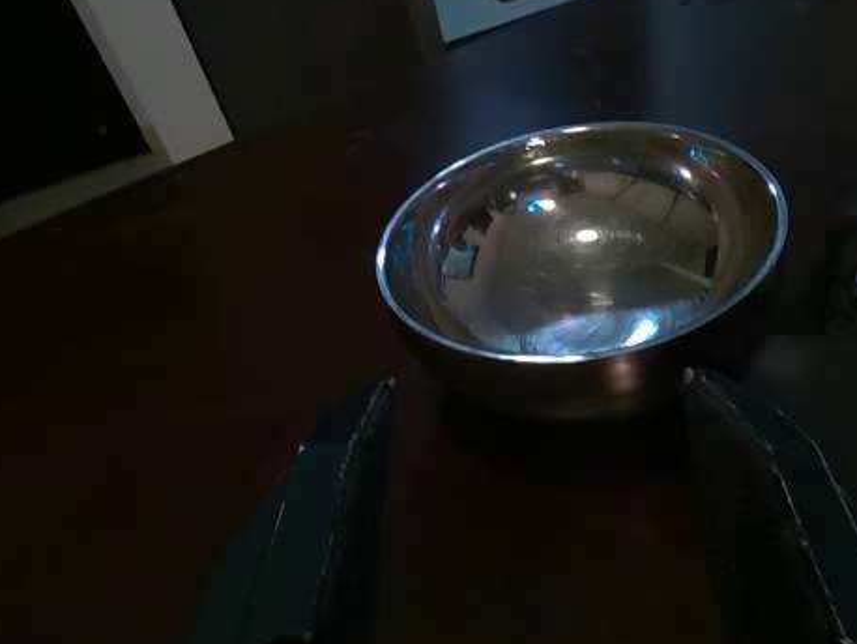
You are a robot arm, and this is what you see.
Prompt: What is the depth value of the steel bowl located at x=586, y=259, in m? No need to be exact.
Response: The camera is 0.34 m from the steel bowl located at x=586, y=259.

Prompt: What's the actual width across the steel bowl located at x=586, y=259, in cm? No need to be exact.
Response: It's about 15 cm across.

